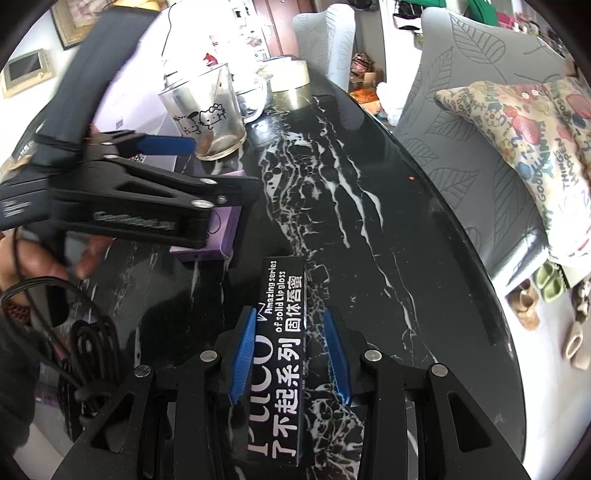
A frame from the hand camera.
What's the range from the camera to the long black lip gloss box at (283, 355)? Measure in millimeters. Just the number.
99
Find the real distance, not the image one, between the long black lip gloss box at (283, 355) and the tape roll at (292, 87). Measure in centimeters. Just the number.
45.7
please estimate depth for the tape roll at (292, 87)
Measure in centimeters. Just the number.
36.3
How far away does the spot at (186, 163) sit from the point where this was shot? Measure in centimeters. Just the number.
27.4
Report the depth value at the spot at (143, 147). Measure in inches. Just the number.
5.5
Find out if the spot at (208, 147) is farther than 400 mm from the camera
No.
